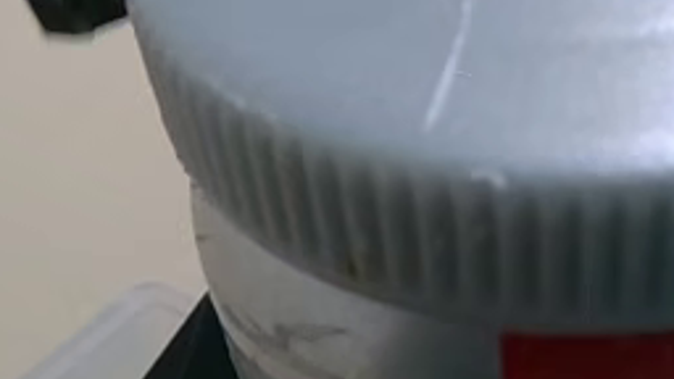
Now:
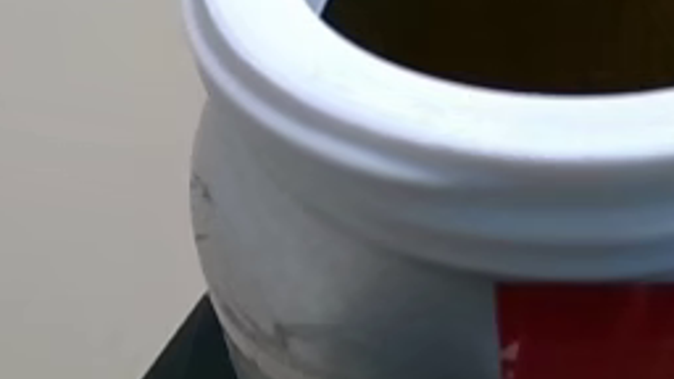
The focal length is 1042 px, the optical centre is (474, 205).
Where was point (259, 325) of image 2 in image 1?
on the gripper
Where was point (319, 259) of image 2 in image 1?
moved
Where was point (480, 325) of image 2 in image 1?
moved
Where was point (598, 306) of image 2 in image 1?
moved
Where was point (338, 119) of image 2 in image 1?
moved
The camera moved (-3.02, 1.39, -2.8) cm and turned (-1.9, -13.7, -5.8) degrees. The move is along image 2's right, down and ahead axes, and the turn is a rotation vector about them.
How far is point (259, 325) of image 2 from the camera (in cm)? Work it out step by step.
Same point in image 1: it moves with the camera, so can't triangulate
Depth ≈ 7.1 cm
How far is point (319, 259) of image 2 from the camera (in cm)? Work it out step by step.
Same point in image 1: it moved, so can't triangulate
Depth ≈ 6.5 cm
